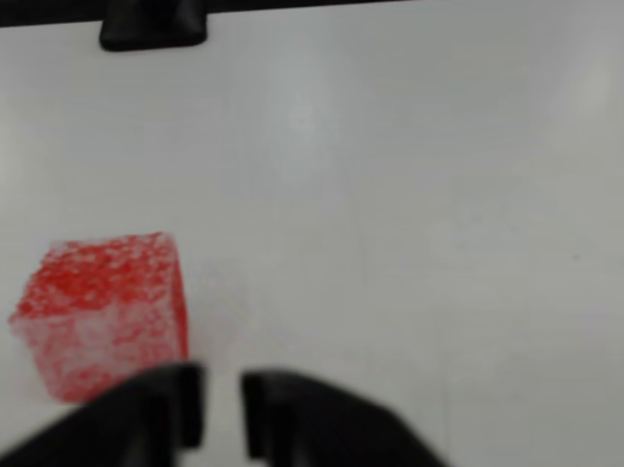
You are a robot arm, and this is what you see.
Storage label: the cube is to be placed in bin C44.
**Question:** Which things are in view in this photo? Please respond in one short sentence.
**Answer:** A red and whitish cube, a pale surface, a black object at the top edge and dark gripper fingers are in view.

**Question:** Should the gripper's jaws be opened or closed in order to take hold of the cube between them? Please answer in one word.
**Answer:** Closed

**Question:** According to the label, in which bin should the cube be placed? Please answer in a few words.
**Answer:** Bin C44

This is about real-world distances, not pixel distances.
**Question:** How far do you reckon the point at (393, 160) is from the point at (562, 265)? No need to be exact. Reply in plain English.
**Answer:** Between the point at (393, 160) and the point at (562, 265), the distance is 0.07 m.

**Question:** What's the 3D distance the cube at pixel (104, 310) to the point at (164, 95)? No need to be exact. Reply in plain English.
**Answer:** The cube at pixel (104, 310) and the point at (164, 95) are 0.16 m apart.

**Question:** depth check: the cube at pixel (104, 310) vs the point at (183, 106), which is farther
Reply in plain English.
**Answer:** As for the cube at pixel (104, 310) and the point at (183, 106), the farther away is the point at (183, 106).

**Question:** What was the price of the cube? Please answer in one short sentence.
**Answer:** The price of the cube cannot be determined from the photo.

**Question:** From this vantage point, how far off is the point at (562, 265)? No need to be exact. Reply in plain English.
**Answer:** The photo places the point at (562, 265) at a depth of 0.23 m.

